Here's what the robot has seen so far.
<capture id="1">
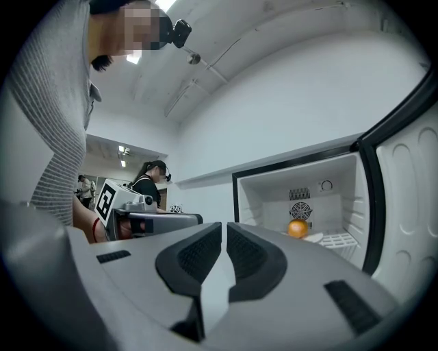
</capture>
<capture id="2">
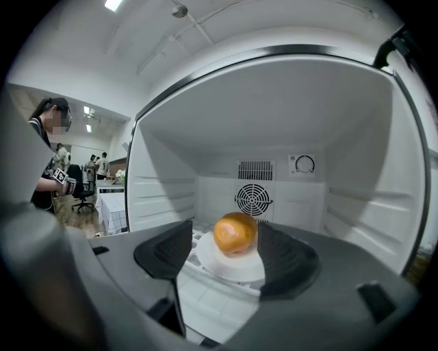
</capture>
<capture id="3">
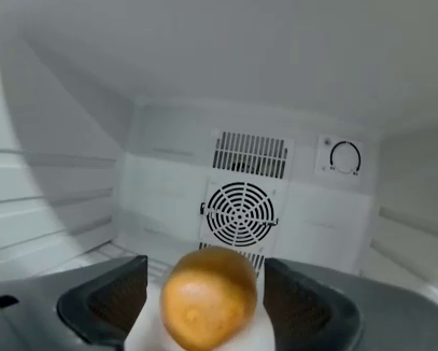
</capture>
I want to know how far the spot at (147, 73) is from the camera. Depth: 0.14 m.
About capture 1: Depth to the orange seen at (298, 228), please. Looks like 0.27 m.
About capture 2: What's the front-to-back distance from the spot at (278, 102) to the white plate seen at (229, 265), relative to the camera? I'd say 0.03 m.
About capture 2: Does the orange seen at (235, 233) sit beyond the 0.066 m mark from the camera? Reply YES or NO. YES.
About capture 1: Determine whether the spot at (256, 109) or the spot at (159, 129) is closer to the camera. The spot at (256, 109), it seems.
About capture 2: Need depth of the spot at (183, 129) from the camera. The depth is 0.18 m.
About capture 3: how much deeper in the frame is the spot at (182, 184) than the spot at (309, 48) Looks like 0.12 m.
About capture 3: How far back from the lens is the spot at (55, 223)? About 0.11 m from the camera.
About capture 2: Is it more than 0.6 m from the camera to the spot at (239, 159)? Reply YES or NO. NO.
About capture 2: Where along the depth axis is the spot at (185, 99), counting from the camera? It's about 0.11 m away.
